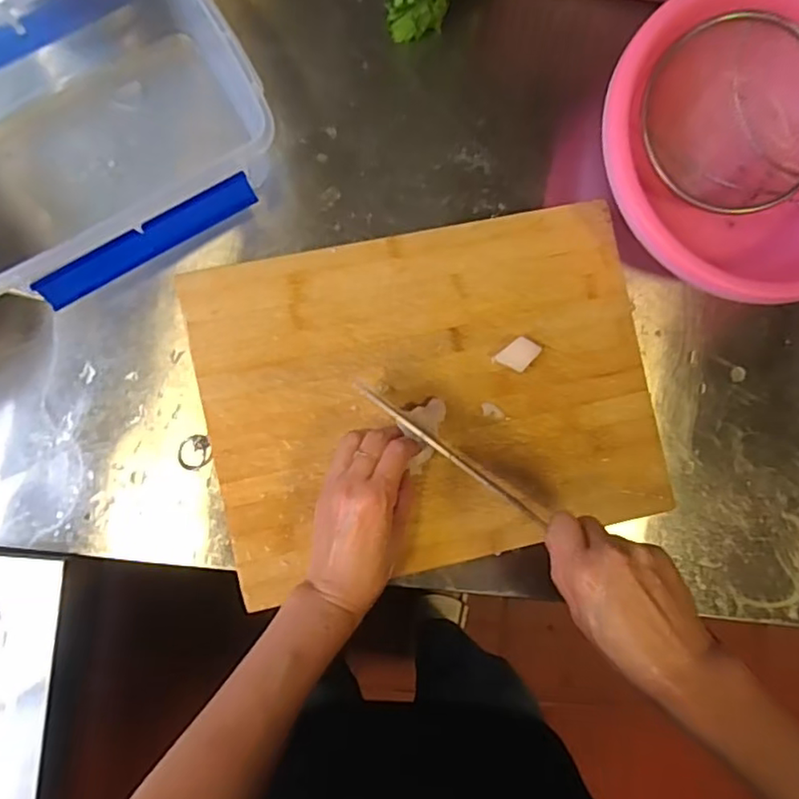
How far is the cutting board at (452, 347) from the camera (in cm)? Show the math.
Edges: (210, 444), (640, 350)
Actual size: about 37.1 cm
Size in the image = sqrt((640 - 210)^2 + (444 - 350)^2) = 440 px
Focal length: about 620 px
Depth = focal length * actual size / size in the image = 620 * 37.1 / 440 = 52.3 cm
